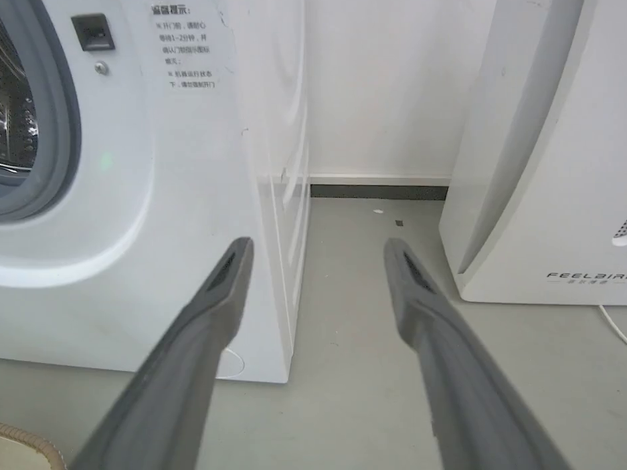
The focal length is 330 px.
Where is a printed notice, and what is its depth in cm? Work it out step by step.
Position in the image: (184, 29)
Edges: (155, 47), (214, 47)
Size in the image = 214 - 155 = 59 px
True size ~ 3.7 cm
Depth = focal length * true size / size in the image = 330 * 3.7 / 59 = 20.7 cm
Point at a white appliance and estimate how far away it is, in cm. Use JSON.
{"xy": [98, 108], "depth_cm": 24.7}
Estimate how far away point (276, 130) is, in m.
0.345
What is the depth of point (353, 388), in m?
0.509
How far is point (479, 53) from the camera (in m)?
0.635
